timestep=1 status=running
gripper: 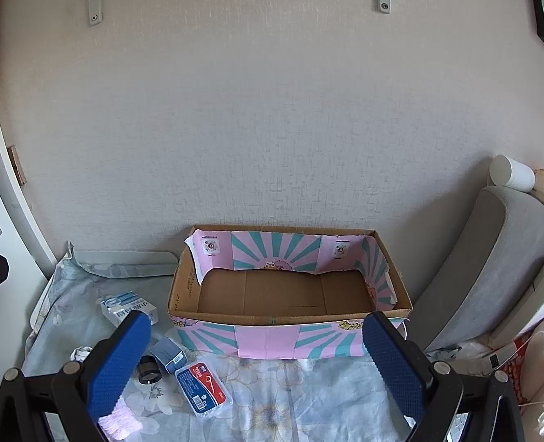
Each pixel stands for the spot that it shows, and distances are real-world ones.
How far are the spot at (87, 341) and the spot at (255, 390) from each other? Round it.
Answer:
12 inches
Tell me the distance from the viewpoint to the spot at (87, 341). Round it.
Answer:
13 inches
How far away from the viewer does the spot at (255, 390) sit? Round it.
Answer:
12 inches
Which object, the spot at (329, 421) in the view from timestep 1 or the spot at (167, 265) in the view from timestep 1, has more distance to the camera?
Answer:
the spot at (167, 265) in the view from timestep 1
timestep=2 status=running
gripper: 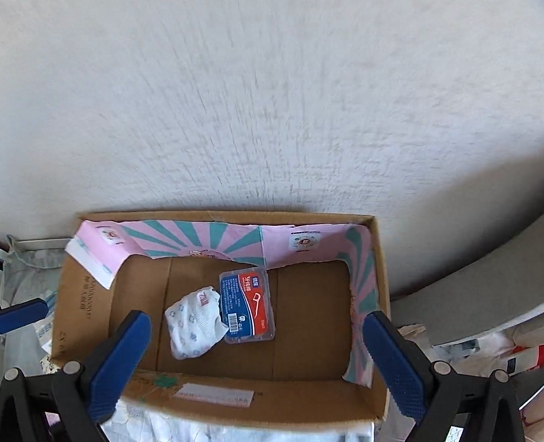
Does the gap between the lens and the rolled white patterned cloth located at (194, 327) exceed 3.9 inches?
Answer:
yep
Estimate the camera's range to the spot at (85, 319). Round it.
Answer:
9 inches
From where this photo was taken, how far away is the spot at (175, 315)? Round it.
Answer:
9 inches
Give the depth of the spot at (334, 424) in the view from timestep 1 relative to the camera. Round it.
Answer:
10 inches
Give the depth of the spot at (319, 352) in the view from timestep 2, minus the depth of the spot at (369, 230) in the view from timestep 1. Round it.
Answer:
-7 inches
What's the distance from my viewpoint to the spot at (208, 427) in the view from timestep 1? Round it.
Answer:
10 inches
